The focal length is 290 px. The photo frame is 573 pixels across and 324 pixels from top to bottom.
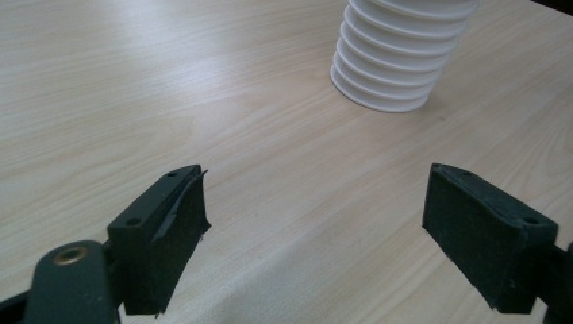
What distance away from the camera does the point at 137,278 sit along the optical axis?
6.6 centimetres

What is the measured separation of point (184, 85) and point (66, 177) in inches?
4.17

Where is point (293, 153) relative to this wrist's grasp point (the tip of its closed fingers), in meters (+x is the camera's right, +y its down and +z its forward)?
(-0.005, -0.014, 0.085)

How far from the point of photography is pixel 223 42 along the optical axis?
28.3 centimetres

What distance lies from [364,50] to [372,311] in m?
0.169

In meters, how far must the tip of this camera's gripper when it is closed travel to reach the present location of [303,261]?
0.057

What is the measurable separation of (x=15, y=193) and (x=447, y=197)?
20.9cm

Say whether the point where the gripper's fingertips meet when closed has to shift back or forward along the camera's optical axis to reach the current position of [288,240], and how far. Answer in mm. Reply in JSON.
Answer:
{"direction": "forward", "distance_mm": 44}

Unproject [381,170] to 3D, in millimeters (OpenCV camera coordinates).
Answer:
(64, 6, 196)

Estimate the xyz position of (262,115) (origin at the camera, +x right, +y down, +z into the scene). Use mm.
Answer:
(-18, -35, 220)

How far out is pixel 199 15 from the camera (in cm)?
31.4

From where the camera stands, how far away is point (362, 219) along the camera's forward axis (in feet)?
0.560

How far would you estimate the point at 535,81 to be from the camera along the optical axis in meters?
0.295

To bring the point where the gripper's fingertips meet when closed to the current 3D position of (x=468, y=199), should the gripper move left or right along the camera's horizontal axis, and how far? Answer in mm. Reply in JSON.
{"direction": "right", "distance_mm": 37}

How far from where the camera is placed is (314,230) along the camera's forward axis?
0.534 ft

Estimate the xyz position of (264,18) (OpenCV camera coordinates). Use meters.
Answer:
(-0.025, -0.160, 0.325)

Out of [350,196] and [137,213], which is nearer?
[137,213]

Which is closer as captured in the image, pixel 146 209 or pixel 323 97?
pixel 146 209

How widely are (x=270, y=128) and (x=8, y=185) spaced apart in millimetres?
156

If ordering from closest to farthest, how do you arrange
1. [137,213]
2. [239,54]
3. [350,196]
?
[137,213], [350,196], [239,54]

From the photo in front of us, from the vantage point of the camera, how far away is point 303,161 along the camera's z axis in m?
0.195

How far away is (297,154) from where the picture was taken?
198 mm

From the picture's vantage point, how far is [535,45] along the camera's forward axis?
1.150 feet

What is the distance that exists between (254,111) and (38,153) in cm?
13.9

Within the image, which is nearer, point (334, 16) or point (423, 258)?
point (423, 258)

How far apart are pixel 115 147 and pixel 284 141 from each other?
110 mm

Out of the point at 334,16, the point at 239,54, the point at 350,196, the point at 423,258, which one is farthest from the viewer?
the point at 334,16
